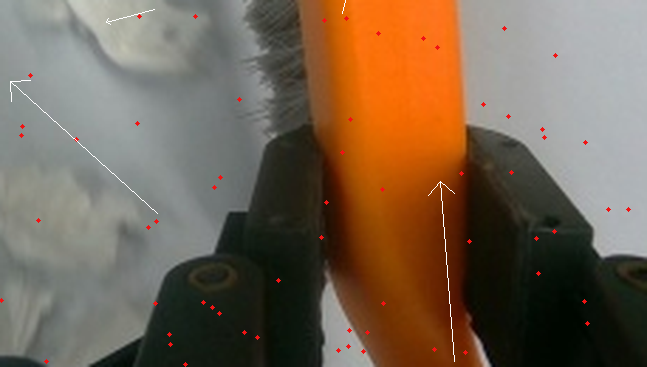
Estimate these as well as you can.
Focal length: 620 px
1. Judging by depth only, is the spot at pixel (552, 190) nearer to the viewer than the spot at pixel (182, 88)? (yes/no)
yes
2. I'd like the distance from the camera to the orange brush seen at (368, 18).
3 inches
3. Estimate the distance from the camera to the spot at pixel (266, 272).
3 inches
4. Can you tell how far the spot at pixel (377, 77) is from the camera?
3 inches
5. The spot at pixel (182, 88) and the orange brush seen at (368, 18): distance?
5 inches
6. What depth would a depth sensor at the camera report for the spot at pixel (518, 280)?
3 inches
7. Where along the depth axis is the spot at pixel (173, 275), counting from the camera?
3 inches
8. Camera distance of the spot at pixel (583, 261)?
3 inches
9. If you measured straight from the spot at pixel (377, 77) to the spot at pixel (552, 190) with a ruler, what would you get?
1 inch
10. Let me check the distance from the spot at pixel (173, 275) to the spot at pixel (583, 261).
2 inches
